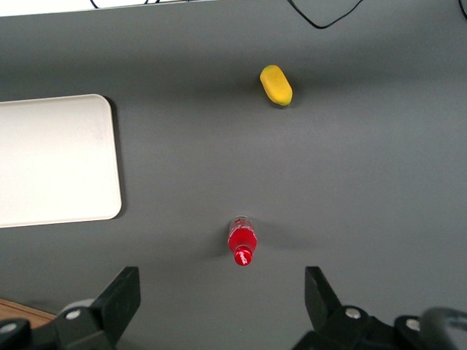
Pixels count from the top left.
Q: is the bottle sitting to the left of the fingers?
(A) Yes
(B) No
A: (B) No
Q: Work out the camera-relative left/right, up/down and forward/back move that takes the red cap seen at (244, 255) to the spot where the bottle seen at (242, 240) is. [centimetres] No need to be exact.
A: 0 centimeters left, 1 centimeter up, 3 centimeters forward
